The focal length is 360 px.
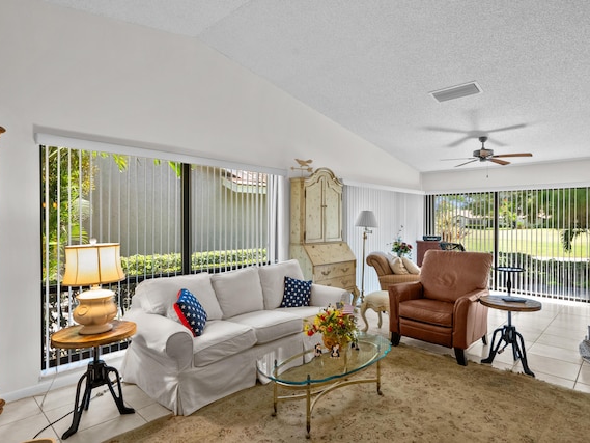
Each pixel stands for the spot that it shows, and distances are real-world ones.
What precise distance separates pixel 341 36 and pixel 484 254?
9.03 ft

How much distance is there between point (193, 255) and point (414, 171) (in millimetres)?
5332

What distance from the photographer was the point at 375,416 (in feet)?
8.31

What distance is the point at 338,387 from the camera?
275 cm

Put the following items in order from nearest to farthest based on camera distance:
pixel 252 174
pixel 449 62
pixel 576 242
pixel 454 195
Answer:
1. pixel 449 62
2. pixel 252 174
3. pixel 576 242
4. pixel 454 195

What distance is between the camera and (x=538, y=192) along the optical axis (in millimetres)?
6519

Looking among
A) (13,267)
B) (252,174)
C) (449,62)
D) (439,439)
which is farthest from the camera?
(252,174)

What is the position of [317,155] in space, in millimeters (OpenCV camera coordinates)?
(350, -1005, 5475)

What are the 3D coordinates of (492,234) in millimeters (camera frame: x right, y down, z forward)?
(3912, 267, 7049)

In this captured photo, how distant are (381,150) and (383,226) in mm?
1481

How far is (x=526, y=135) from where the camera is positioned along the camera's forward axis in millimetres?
5062

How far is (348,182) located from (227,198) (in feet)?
7.43

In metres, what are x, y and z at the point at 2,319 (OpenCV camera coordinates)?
(-2.25, 0.75, 2.88)

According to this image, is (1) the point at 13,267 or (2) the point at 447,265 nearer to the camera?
(1) the point at 13,267

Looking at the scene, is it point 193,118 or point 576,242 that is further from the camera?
point 576,242

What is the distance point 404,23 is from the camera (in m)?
3.15

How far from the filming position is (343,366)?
8.28 ft

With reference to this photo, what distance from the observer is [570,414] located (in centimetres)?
251

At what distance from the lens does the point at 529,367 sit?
11.0 ft

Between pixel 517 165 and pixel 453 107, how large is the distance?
3.08 m

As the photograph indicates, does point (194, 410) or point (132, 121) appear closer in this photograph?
point (194, 410)

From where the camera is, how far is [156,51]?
376 cm

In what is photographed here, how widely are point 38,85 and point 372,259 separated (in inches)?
174
